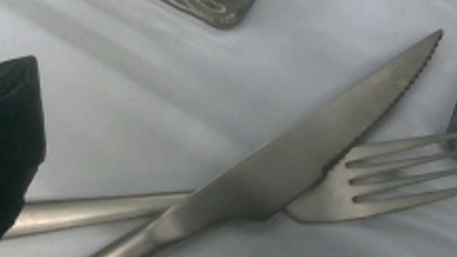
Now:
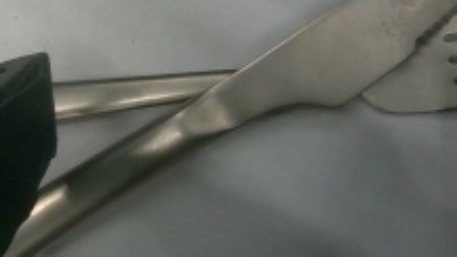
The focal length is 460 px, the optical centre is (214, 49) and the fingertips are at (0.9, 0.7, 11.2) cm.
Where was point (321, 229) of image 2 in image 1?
out of view
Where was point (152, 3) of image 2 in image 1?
[133, 136]
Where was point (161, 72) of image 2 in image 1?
[137, 192]
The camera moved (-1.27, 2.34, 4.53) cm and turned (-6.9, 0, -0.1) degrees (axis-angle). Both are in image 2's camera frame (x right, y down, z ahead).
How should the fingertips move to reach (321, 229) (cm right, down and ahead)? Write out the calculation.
In image 1: out of view, so can't triangulate
Depth by eye ≈ 10.6 cm
Right of the camera = (x − centre x) × depth / focal length = (321 − 214) × 10.6 / 460 = 2.5 cm
Down from the camera = (y − centre y) × depth / focal length = (229 − 49) × 10.6 / 460 = 4.1 cm
From the fingertips = (right, down, depth) − fingertips = (2.5, 4.1, 10.6) − (0.9, 0.7, 11.2) = (1.6, 3.4, -0.6) cm
Between the fingers? no
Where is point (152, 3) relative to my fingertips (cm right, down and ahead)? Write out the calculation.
In image 1: (133, 136)
Lens distortion: small
Without the rotation = (133, 136) rotated by (6.9, 0, 0.1) degrees = (134, 79)
Parallax in y = 79 − 3 = 76 px
Pixels from centre = 79 − 49 = 30 px
Depth = (focal length × move down − pixels from centre × move ahead) / parallax = (460 × 2.34 − 30 × 4.53) / 76 = (1076.4 − 135.9) / 76 = 940.5 / 76 = 12.4 cm
Right of the camera = (x − centre x) × depth / focal length = (152 − 214) × 12.4 / 460 = -1.7 cm
Down from the camera = (y − centre y) × depth / focal length = (3 − 49) × 12.4 / 460 = -1.2 cm
From the fingertips = (right, down, depth) − fingertips = (-1.7, -1.2, 12.4) − (0.9, 0.7, 11.2) = (-2.6, -1.9, 1.2) cm
Between the fingers? no
